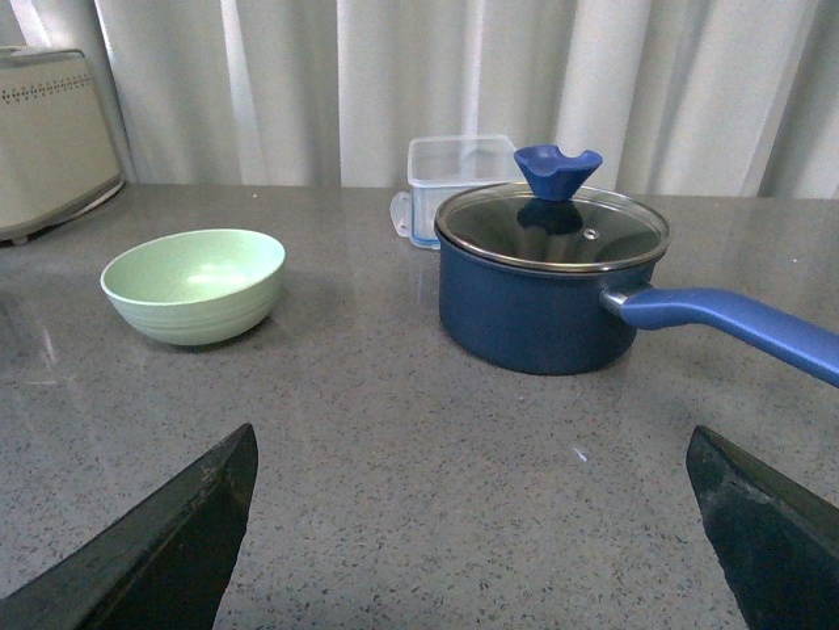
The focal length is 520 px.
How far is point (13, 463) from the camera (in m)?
0.303
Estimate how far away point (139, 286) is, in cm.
42.1
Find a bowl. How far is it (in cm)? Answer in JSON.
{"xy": [199, 288], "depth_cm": 46.4}
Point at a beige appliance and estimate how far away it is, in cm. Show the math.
Location: (59, 167)
Endpoints: (61, 50), (61, 221)
Size in pixels = 221 − 50 = 171 px
True size ≈ 21.1 cm
Depth = focal length × true size ÷ size in pixels = 520 × 21.1 ÷ 171 = 64.2 cm
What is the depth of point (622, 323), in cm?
36.1
